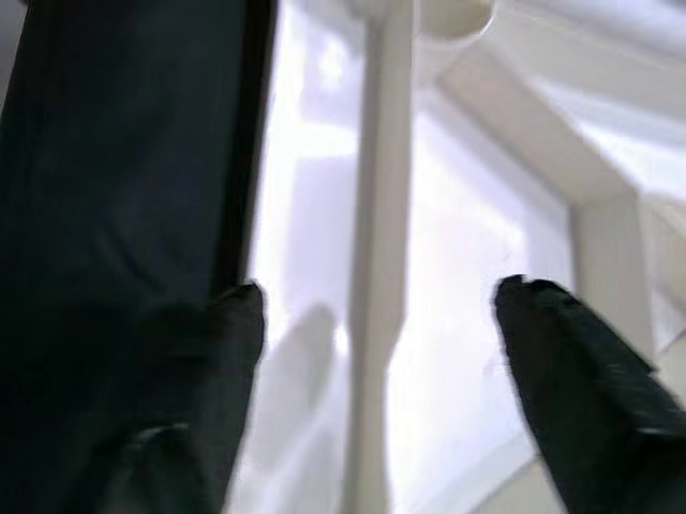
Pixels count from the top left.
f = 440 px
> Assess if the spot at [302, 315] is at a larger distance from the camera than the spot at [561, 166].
no
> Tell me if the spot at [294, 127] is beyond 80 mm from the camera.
yes
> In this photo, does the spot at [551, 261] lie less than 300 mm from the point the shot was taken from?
yes
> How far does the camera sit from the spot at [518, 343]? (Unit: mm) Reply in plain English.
The spot at [518, 343] lies at roughly 89 mm from the camera.
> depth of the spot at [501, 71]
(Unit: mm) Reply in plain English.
Seen from the camera, the spot at [501, 71] lies at a depth of 200 mm.
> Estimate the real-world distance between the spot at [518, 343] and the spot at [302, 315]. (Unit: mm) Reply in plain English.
The Euclidean distance from the spot at [518, 343] to the spot at [302, 315] measures 78 mm.
